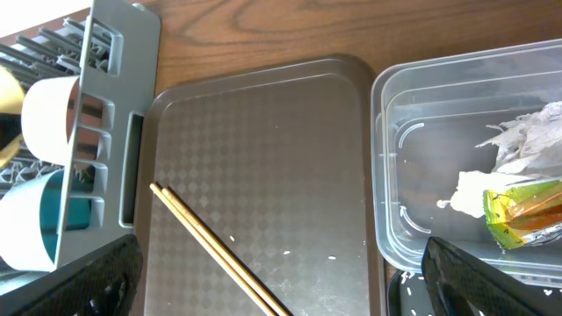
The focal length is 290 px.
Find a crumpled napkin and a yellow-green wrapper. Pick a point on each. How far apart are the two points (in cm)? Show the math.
Crumpled napkin: pixel (518, 140), depth ~ 22.2 cm
Yellow-green wrapper: pixel (522, 211), depth ~ 20.9 cm
Gap in the image plane ~ 5.3 cm
Depth gap = 22.2 - 20.9 = 1.3 cm
Distance = sqrt(gap in the image plane**2 + depth gap**2) = sqrt(5.3**2 + 1.3**2) = 5.5 cm
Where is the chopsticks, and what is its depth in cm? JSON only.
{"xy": [219, 254], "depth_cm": 32.6}
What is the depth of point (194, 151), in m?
0.365
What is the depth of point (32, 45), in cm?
41.2
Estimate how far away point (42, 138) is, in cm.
30.5
